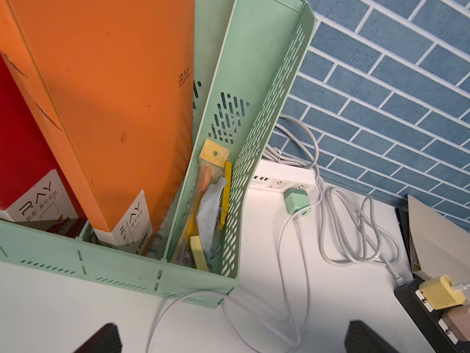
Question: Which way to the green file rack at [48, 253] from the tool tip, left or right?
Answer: left

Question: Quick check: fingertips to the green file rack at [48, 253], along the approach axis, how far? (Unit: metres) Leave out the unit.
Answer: 0.125

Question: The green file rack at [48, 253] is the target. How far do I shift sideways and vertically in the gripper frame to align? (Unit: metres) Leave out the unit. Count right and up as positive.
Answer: -0.186, -0.073

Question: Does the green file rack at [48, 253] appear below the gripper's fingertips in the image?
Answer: no

